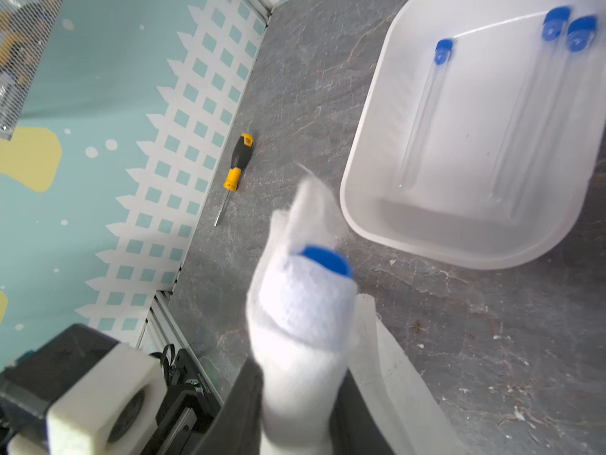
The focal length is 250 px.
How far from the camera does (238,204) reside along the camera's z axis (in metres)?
0.491

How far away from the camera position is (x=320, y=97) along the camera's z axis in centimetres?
41.1

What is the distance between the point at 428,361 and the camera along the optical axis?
0.781ft

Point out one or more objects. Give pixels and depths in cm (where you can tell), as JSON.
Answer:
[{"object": "white cloth", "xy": [302, 315]}, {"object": "tray", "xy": [365, 225], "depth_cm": 24.0}]

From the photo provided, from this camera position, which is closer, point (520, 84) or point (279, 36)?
point (520, 84)

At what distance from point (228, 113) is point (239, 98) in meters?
0.053

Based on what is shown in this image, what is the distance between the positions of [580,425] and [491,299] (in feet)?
0.265

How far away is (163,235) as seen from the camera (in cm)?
61.3

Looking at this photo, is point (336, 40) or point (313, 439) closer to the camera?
point (313, 439)

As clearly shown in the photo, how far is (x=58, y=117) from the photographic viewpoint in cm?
43.3

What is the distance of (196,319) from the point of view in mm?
492

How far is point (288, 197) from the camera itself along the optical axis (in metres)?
0.407

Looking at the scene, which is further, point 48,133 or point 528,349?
point 48,133

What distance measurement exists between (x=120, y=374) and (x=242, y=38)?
0.748 meters

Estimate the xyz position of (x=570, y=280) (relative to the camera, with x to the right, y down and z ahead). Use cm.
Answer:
(19.2, 3.5, 19.4)

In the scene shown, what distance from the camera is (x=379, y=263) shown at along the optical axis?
28.6 centimetres

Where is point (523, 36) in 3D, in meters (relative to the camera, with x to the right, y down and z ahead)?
(0.205, -0.167, 0.244)

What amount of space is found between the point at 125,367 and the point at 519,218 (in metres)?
0.281
